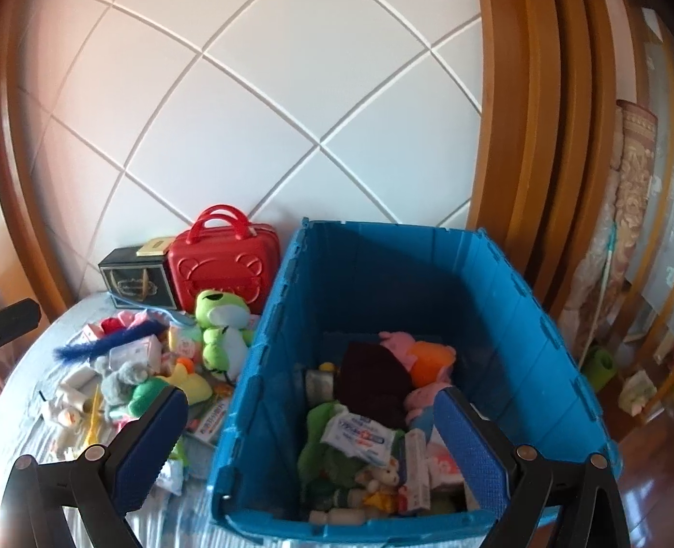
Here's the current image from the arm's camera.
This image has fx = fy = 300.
Need the farther of the spot at (x=185, y=513) and the spot at (x=472, y=398) from the camera. Answer in JSON.
Answer:
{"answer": "spot at (x=472, y=398)"}
Check the photo: how much farther is the spot at (x=173, y=255) than the spot at (x=501, y=381)? Measure in centimetres. Answer in JSON.
Answer:
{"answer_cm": 24.8}
How far back from the lens is the spot at (x=479, y=319)? Measure in centimetres. Answer in JSON.
Answer:
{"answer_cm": 56.2}
Between the spot at (x=472, y=398) and the spot at (x=479, y=319), how far is it? Measure in centimetres. Answer in JSON.
Answer:
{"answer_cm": 16.0}
distance from the spot at (x=354, y=235) to the spot at (x=185, y=513)? Measure in centimetres. Answer in JSON.
Answer:
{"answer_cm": 65.1}
Give me the range from the camera to the spot at (x=457, y=310). Measure in centimetres. Answer in JSON.
Answer:
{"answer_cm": 67.3}
What's the depth of the spot at (x=354, y=235) in this frame? Measure in centimetres. Answer in JSON.
Answer:
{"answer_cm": 64.5}
Using depth, how far is the spot at (x=457, y=310) from the spot at (x=173, y=255)? Measure in centimetres. Answer in JSON.
Answer:
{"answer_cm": 71.9}
